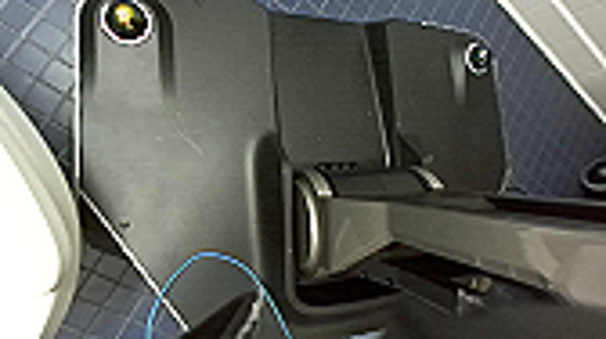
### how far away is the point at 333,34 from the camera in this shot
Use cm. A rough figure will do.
53 cm.

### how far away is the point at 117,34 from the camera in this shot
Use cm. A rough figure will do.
36 cm.

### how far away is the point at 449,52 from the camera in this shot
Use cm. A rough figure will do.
54 cm.

